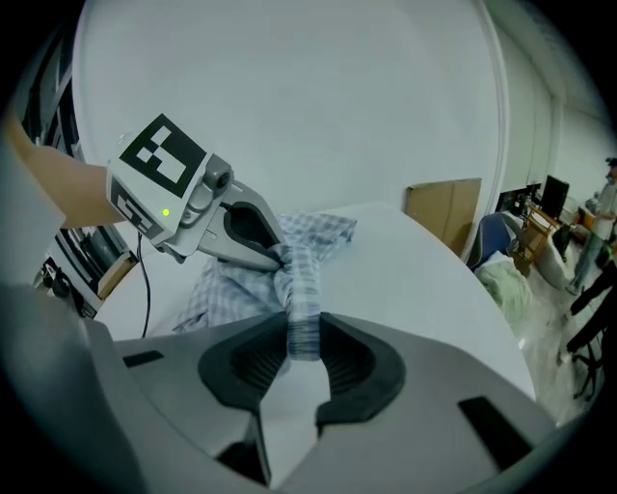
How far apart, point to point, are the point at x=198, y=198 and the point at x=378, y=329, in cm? 17 cm
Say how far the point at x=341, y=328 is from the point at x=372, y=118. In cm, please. 60 cm
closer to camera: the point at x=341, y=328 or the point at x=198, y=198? the point at x=341, y=328
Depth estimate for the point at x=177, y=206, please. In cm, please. 8 cm
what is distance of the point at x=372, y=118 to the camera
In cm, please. 38 cm
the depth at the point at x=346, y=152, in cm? 44 cm
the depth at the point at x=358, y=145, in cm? 43 cm
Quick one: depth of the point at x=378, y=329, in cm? 7 cm
